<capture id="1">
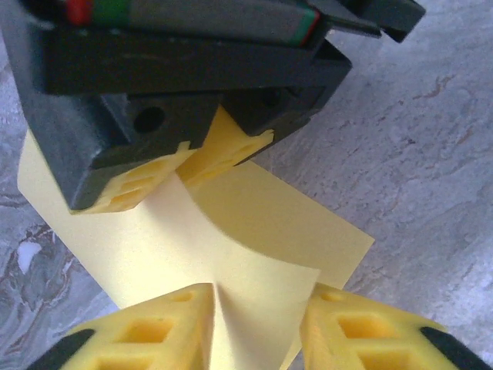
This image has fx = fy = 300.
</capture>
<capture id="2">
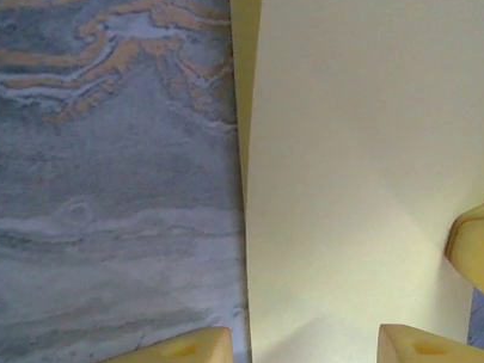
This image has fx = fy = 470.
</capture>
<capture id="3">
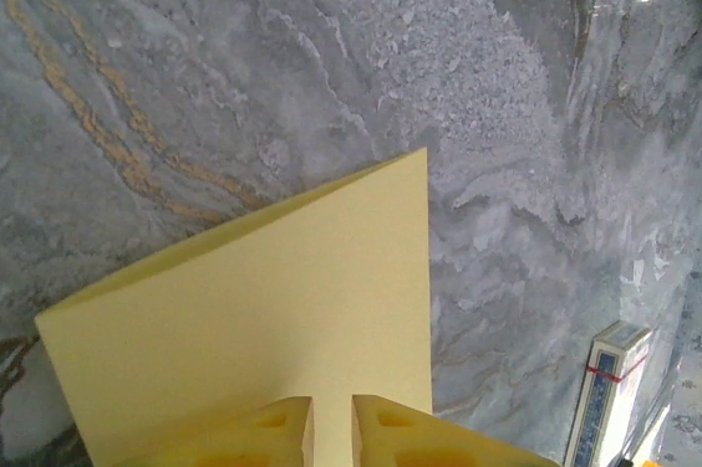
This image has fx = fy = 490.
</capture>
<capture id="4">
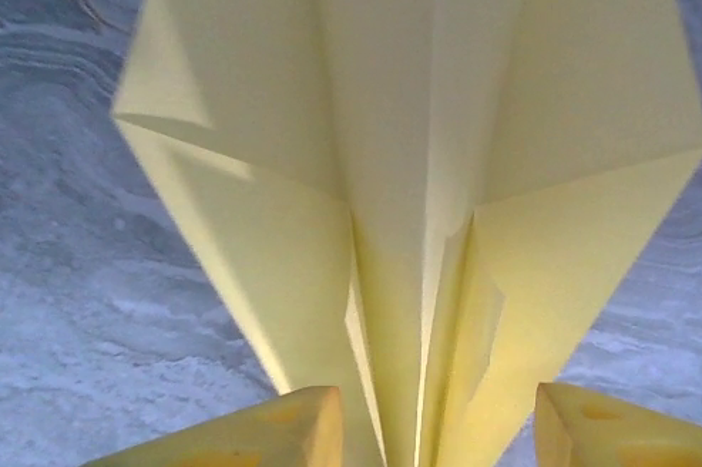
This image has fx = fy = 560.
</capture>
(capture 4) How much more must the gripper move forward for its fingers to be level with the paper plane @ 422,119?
2.8 centimetres.
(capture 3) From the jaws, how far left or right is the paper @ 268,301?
1.3 centimetres to the left.
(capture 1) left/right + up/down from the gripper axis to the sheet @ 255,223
0.0 centimetres to the right, then 0.2 centimetres up.
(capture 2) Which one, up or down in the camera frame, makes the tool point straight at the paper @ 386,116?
Up.
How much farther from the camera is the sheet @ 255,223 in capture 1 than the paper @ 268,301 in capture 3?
2.9 centimetres.
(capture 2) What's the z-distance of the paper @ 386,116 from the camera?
10.6 centimetres.
